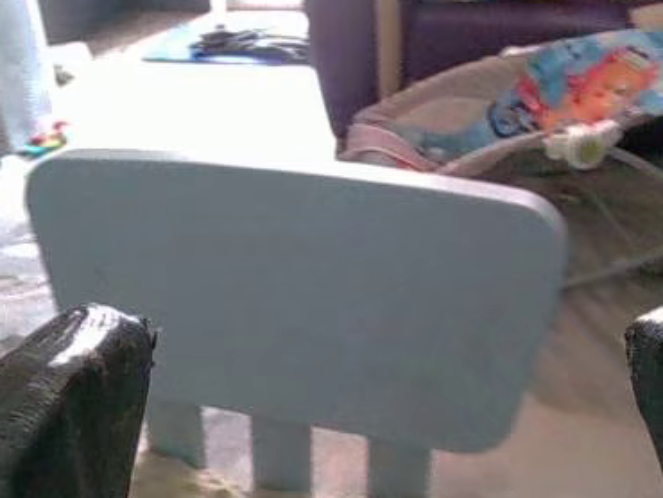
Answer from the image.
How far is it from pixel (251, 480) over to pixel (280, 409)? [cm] 6.7 centimeters.
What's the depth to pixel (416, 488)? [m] 0.534 meters.
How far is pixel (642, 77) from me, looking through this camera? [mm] 1383 millimeters.
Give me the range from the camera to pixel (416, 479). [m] 0.533 meters.
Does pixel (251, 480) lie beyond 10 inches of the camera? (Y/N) Y.
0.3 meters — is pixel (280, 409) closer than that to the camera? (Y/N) N.
